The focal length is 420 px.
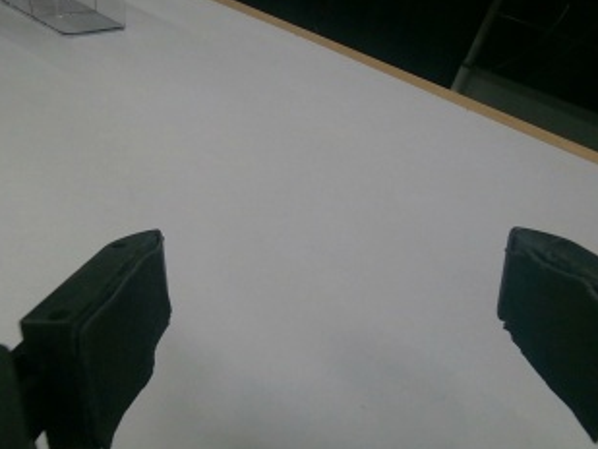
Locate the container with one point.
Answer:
(62,10)

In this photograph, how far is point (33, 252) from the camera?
0.552 feet

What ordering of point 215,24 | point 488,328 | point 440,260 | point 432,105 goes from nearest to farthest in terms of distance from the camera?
point 488,328 → point 440,260 → point 432,105 → point 215,24

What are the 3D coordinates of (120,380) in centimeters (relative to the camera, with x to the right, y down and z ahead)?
(-3.1, 2.7, 7.2)

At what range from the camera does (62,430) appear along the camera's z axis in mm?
65

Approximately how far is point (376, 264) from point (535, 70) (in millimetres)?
1601

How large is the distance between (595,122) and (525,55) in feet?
1.12

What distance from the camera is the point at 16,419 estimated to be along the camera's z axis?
0.05 m

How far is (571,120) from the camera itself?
4.927 ft

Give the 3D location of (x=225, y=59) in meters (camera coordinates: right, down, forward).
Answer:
(-0.065, -0.145, 0.367)

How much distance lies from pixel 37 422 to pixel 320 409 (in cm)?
10.0

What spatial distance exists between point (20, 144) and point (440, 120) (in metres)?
0.31

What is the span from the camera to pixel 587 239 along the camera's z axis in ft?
0.87

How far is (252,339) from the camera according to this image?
0.524 ft

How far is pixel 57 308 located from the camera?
64 millimetres

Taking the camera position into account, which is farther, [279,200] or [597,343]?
[279,200]

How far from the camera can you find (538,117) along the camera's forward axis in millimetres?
1548

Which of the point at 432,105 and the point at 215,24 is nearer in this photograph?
the point at 432,105
